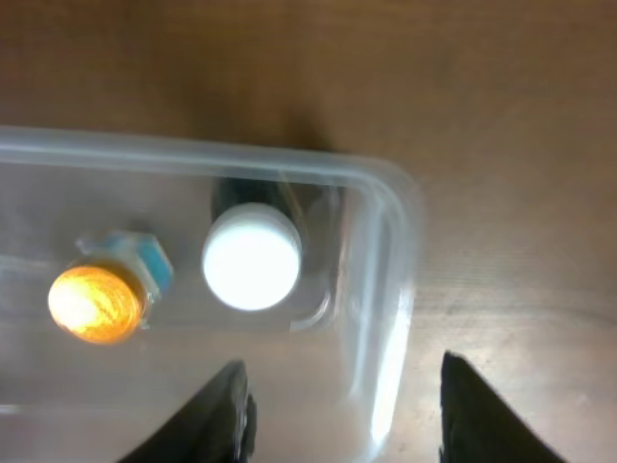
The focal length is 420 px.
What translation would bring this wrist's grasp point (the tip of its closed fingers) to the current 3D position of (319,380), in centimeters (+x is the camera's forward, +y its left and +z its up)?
(18.0, -0.3, -6.3)

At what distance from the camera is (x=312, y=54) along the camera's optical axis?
0.217 meters

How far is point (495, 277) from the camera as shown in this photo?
257mm

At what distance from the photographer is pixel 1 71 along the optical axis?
0.217 m

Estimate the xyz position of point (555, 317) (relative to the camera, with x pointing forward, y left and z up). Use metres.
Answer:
(0.266, -0.163, -0.056)

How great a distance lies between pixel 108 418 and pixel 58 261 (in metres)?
0.111

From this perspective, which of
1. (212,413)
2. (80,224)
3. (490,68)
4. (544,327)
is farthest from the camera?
(544,327)

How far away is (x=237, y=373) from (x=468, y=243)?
0.198 m

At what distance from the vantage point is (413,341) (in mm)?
268

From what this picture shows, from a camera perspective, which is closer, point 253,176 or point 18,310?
point 253,176

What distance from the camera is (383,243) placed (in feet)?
0.815

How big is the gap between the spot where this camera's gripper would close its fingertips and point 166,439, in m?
0.042

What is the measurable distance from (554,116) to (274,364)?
225 mm

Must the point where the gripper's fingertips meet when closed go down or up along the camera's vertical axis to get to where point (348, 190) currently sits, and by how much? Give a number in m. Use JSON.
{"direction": "up", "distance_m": 0.058}

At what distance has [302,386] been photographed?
0.276 meters

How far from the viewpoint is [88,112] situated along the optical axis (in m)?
0.223

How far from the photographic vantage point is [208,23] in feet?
0.695

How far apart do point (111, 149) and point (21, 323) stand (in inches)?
4.85

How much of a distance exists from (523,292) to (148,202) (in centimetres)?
23.5

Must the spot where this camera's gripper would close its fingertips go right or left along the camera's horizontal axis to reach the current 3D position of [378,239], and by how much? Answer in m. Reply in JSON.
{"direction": "right", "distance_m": 0.038}

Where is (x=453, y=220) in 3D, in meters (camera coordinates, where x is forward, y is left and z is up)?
(0.245, -0.087, 0.006)

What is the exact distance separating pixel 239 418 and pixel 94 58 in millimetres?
204

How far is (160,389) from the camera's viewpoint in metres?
0.274

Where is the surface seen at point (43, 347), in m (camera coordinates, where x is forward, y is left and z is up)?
(0.263, 0.163, -0.072)

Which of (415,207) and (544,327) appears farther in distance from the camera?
(544,327)

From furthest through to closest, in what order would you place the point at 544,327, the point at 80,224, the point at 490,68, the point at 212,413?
the point at 544,327
the point at 80,224
the point at 490,68
the point at 212,413

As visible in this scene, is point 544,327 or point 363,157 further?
point 544,327
